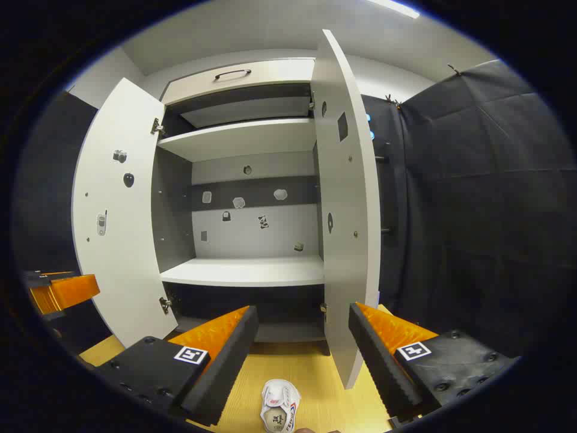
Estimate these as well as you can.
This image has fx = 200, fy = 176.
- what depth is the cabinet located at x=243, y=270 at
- 509 mm
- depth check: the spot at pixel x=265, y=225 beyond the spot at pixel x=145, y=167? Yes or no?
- yes
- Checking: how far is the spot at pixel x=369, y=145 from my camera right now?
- 157 mm
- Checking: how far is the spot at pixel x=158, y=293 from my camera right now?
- 397 mm
